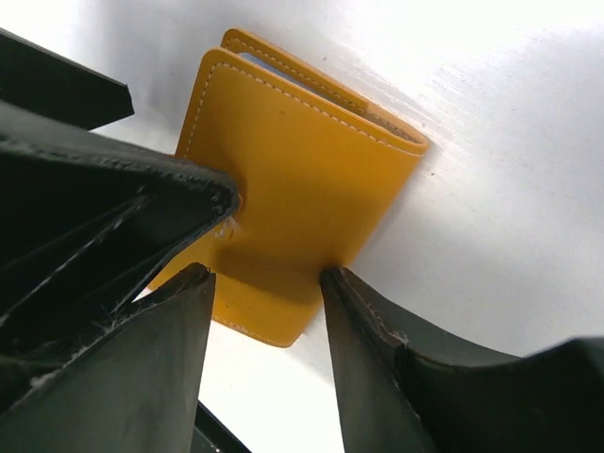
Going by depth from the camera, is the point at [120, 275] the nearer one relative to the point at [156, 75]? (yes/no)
yes
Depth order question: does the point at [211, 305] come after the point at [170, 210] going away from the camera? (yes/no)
yes
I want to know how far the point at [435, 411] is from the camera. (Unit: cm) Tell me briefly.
The range from the camera to the point at [435, 411] is 5.5 cm.
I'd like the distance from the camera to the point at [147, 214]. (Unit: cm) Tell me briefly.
From the lens, the point at [147, 214] is about 10.5 cm away.
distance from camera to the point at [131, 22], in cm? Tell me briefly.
The point at [131, 22] has a depth from the camera of 17.2 cm.
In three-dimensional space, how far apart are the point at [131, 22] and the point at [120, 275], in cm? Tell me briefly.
The straight-line distance between the point at [131, 22] and the point at [120, 275] is 12.4 cm.
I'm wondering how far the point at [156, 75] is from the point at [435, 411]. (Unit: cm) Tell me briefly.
The point at [435, 411] and the point at [156, 75] sit about 17.3 cm from each other.
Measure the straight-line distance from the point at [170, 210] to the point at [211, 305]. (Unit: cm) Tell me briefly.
The distance separating the point at [170, 210] and the point at [211, 305] is roughly 5.0 cm.
